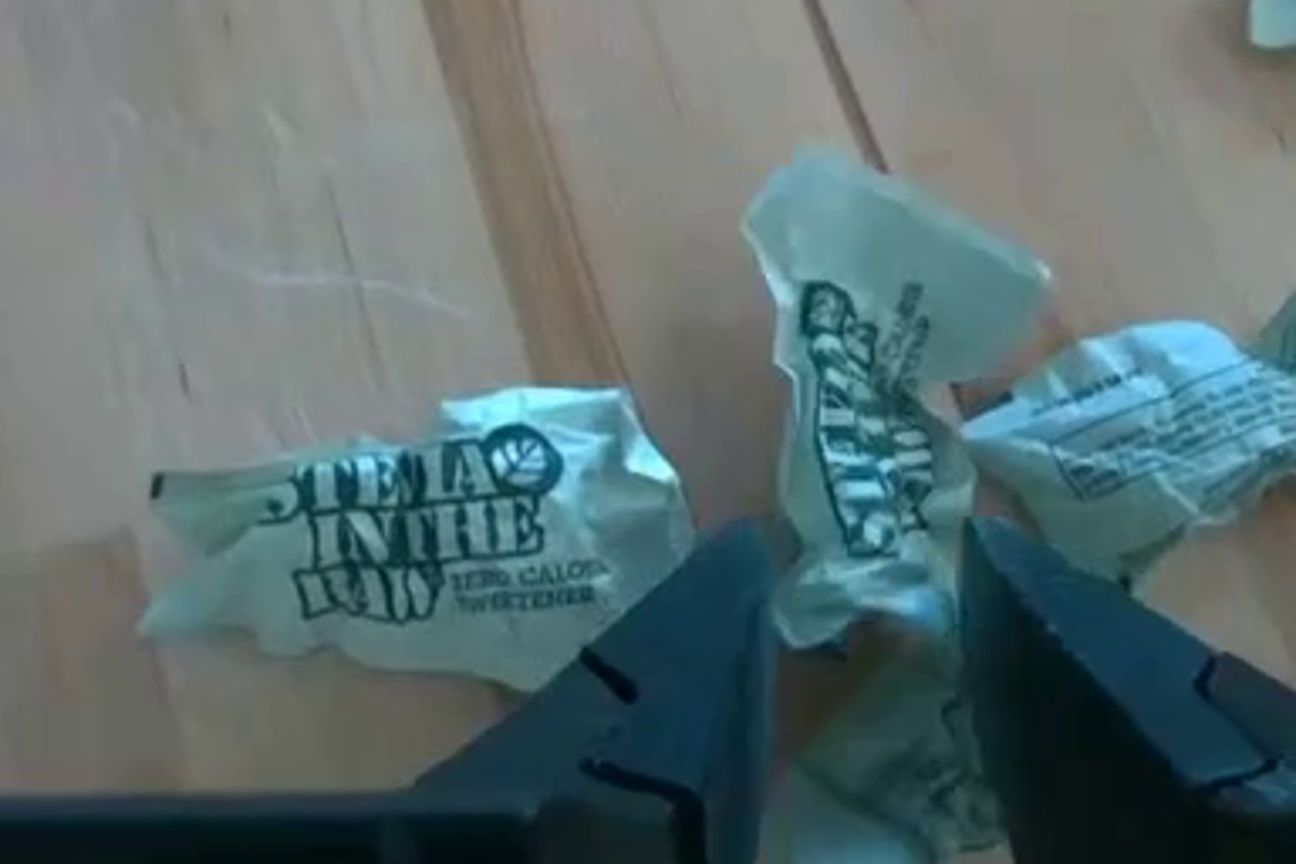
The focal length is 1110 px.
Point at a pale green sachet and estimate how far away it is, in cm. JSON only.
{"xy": [450, 551], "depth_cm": 10.8}
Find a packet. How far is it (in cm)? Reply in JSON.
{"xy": [909, 291], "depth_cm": 11.2}
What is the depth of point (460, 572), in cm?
10.8
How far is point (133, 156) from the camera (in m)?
0.12
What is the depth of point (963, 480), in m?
0.11
